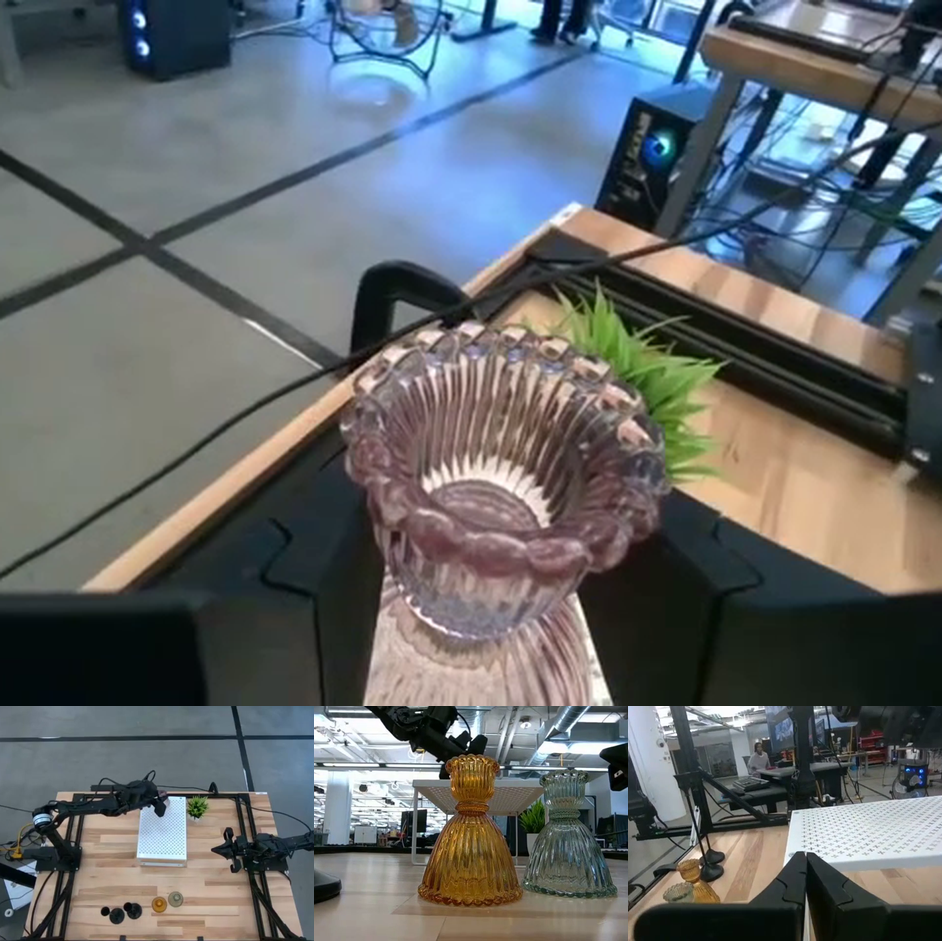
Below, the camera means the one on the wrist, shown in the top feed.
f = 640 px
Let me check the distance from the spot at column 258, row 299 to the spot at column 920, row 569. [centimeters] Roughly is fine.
I get 178cm.
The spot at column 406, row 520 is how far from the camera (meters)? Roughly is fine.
Roughly 0.07m.
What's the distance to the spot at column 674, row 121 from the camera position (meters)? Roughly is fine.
Its depth is about 2.29m.
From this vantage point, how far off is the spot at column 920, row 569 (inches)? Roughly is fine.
17in.
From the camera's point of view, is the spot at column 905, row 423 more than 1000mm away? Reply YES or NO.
NO
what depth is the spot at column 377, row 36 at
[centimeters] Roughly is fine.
Depth: 376cm.
